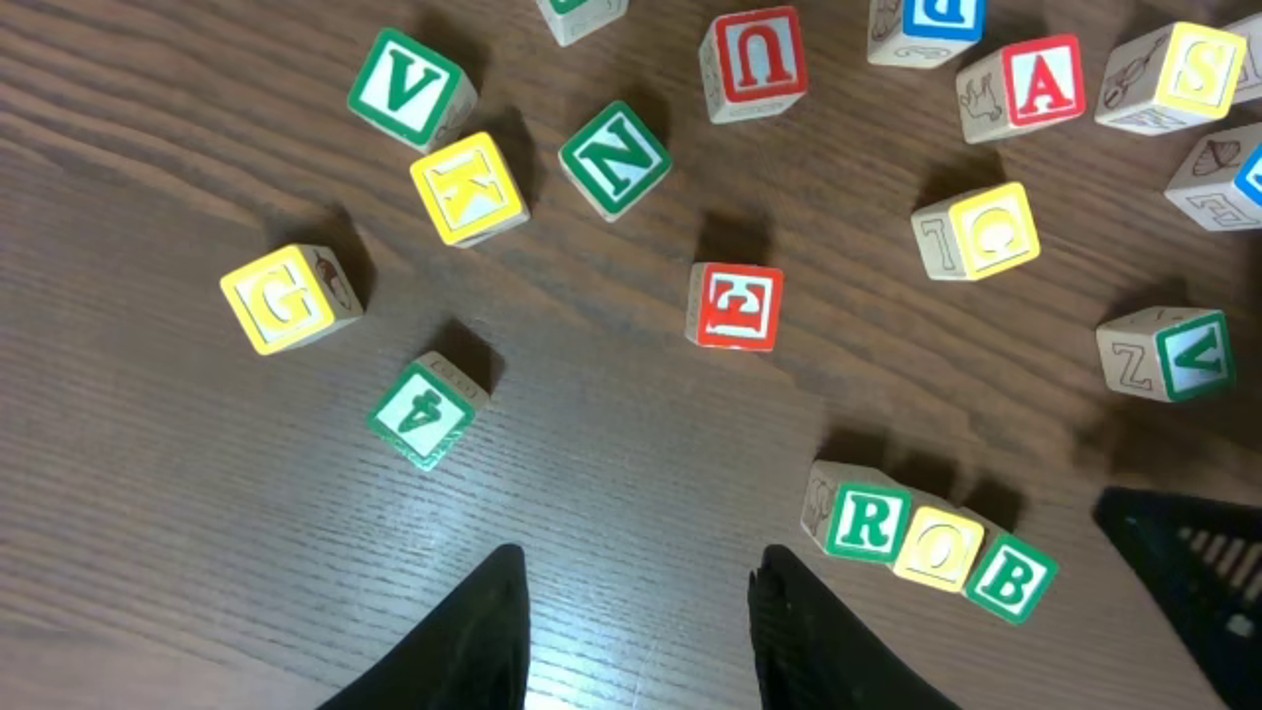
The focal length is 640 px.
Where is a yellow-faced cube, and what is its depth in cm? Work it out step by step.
Pixel: (462, 176)
Edges: (448, 148), (490, 235)
Span in pixels = √((490 - 448)² + (235 - 148)²) = 97 px
Actual span ≈ 3.2 cm
Depth = focal length × actual span / span in pixels = 640 × 3.2 / 97 = 21.1 cm
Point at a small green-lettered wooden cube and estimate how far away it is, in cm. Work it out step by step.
Pixel: (422, 415)
Edges: (394, 383), (461, 435)
Span in pixels = √((461 - 394)² + (435 - 383)²) = 85 px
Actual span ≈ 3.0 cm
Depth = focal length × actual span / span in pixels = 640 × 3.0 / 85 = 22.6 cm
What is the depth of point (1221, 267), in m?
0.276
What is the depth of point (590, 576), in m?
0.272
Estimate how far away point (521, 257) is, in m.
0.254
